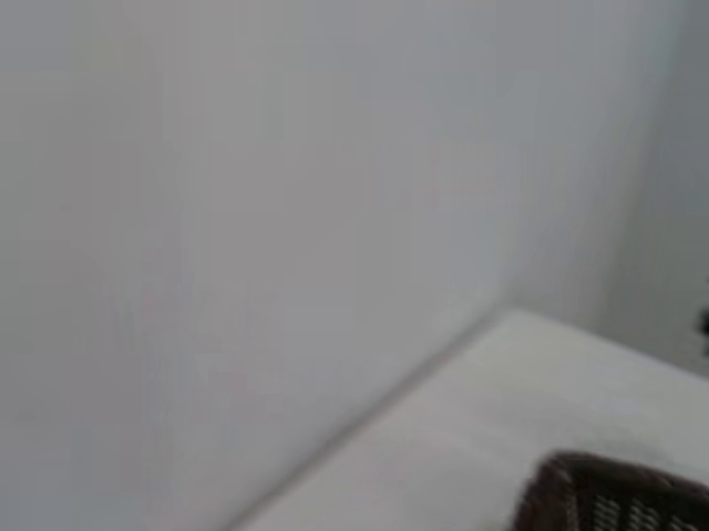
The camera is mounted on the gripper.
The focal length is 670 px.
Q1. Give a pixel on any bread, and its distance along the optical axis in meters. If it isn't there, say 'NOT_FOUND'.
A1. NOT_FOUND

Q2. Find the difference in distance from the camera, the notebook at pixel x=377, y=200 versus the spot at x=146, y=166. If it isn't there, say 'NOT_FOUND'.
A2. NOT_FOUND

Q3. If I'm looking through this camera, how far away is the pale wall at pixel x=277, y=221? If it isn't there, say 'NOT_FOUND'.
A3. 0.416 meters or so.

